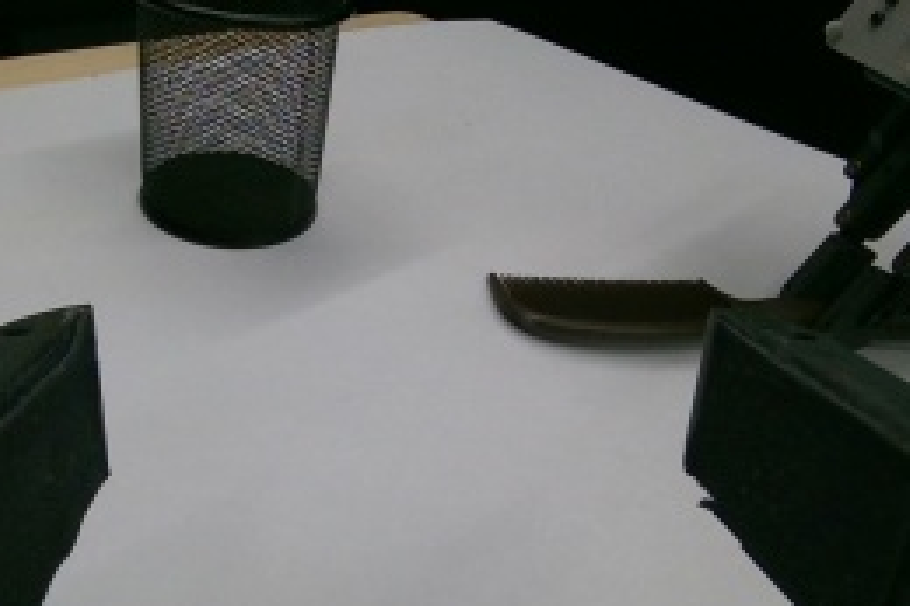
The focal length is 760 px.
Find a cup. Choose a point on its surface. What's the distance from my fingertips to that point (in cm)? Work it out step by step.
Where the fingertips would meet: at (418, 394), depth: about 11.2 cm
Cup: at (239, 15), depth: about 26.9 cm
Ahead = object depth - fingertip depth = 26.9 - 11.2 = 15.7 cm
Right of the fingertips: about -4.8 cm
Down from the fingertips: about -12.5 cm
Total distance = sqrt(ahead^2 + right^2 + down^2) = sqrt(15.7^2 + (-4.8)^2 + (-12.5)^2) = 20.6 cm
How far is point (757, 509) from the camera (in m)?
0.091
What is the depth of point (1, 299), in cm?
28.2
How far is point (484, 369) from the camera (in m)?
0.292
